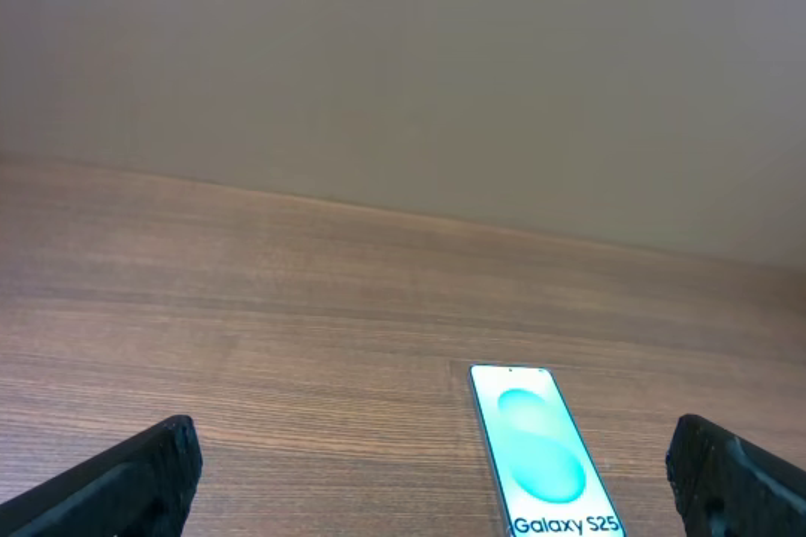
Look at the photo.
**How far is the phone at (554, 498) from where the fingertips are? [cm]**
It's 23.9 cm.

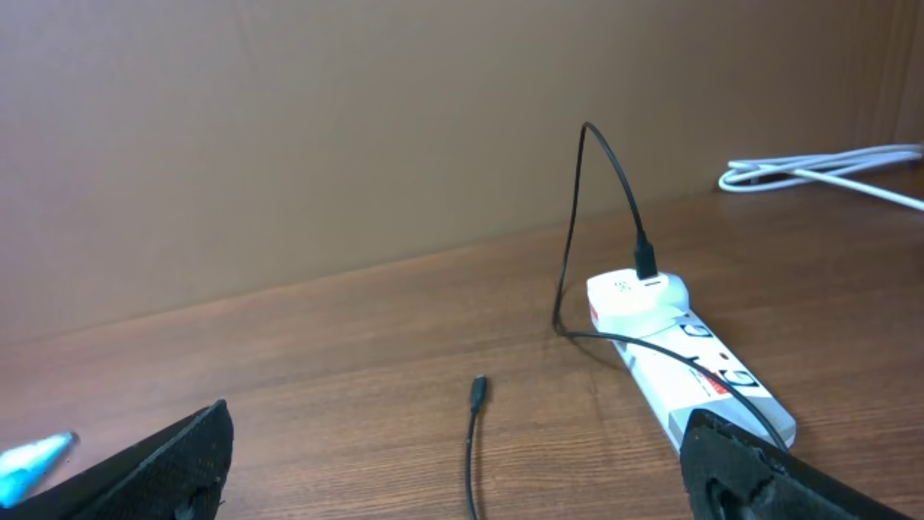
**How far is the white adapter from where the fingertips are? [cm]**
It's 27.1 cm.

